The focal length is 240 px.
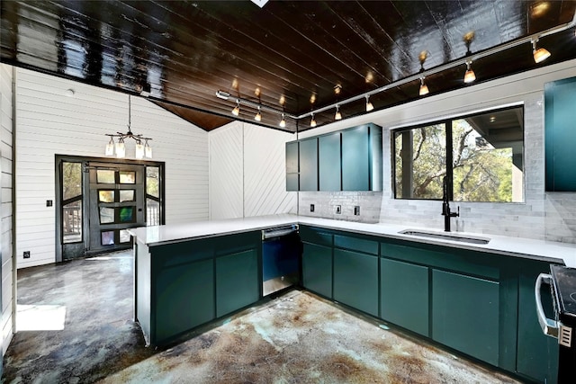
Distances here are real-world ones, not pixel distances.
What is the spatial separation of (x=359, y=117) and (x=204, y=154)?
470 cm

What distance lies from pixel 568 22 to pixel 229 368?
3.33 m

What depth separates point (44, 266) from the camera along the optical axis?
14.1 ft

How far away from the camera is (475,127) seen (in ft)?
8.32

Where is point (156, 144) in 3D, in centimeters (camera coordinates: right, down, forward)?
(-320, -116, 576)

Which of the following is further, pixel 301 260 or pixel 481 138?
pixel 301 260

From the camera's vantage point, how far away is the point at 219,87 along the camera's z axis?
2.49m

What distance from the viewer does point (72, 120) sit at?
4660 millimetres

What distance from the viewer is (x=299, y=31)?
5.29 ft

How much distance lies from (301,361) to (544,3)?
9.41ft

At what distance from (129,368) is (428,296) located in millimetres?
2529

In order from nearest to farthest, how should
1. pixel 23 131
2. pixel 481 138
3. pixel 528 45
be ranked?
pixel 528 45, pixel 481 138, pixel 23 131

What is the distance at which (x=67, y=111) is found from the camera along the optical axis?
4617mm

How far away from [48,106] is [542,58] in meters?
6.76

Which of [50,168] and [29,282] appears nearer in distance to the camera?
[29,282]

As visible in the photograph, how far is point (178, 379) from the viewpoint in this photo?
1.74 meters

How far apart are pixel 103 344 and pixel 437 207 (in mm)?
3599

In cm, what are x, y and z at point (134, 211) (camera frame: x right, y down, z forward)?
(-359, 46, 556)

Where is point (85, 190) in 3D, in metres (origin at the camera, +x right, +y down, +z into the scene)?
(-4.18, -0.04, 4.89)

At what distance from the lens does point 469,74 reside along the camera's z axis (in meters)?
1.79

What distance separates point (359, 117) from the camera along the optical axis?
133 inches

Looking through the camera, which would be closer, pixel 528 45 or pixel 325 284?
pixel 528 45

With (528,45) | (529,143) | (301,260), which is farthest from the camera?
(301,260)
